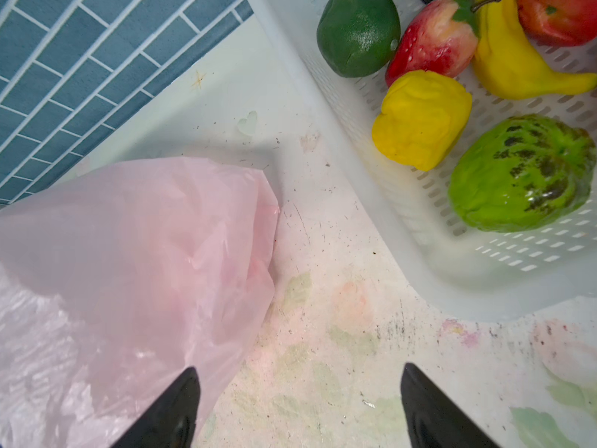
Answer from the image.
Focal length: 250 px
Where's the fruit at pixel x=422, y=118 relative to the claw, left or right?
Right
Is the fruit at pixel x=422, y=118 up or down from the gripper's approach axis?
Up
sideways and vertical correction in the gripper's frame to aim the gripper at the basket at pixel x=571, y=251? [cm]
Right: 14.0 cm, then up: 2.3 cm
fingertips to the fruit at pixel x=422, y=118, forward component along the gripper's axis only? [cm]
13.7 cm
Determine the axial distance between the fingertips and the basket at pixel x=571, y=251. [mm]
47 mm
